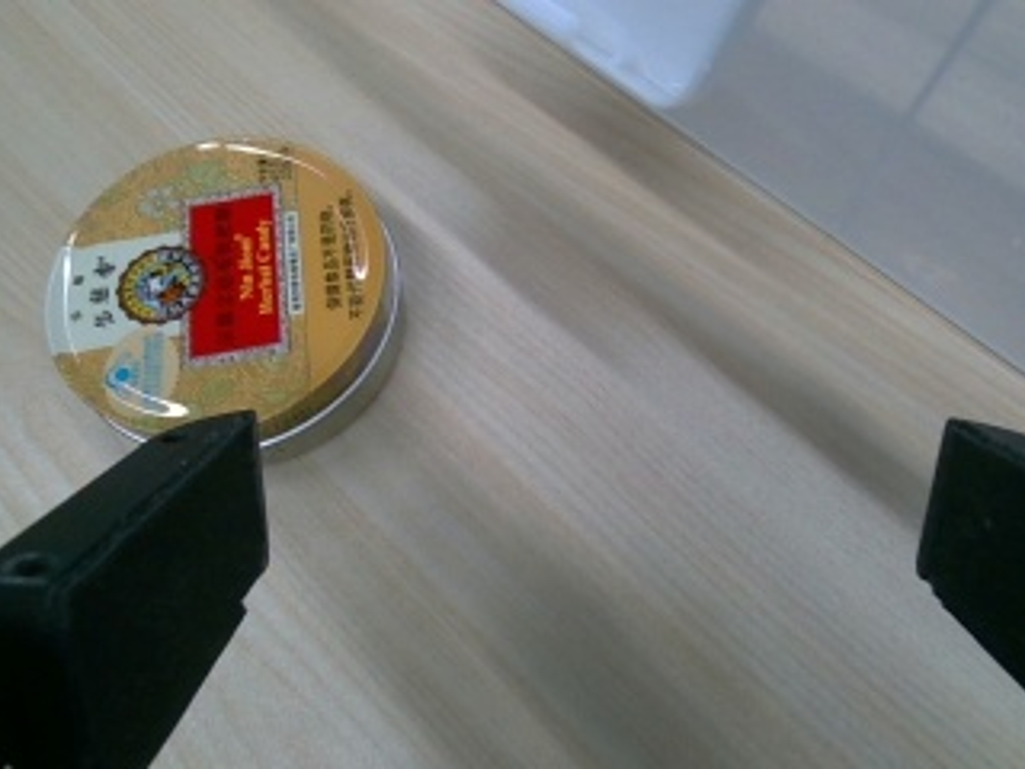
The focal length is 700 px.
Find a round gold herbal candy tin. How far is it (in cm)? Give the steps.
Pixel: (222, 296)
Edge pixels: (51, 277), (399, 302)
Apparent size = sqrt((399 - 51)^2 + (302 - 277)^2) = 349 px
Physical size: about 7.1 cm
Depth = focal length * physical size / apparent size = 700 * 7.1 / 349 = 14.2 cm
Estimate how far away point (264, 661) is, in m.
0.137
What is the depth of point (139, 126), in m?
0.186
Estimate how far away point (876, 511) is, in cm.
14.5
